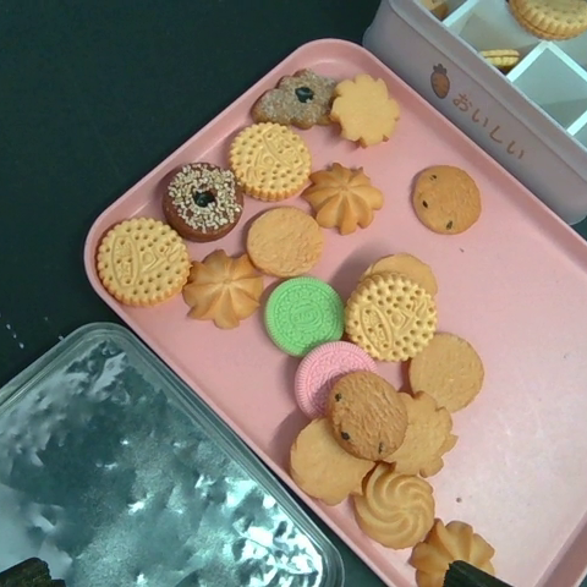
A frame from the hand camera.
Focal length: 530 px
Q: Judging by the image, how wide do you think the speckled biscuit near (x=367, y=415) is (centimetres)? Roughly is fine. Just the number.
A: 4
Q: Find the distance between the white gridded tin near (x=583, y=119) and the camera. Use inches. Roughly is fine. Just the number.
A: 11
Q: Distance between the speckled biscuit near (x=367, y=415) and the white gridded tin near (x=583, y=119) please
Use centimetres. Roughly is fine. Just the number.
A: 20
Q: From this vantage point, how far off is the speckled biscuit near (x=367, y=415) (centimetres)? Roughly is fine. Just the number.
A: 26
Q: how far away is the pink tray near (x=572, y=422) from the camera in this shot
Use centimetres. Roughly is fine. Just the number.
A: 29
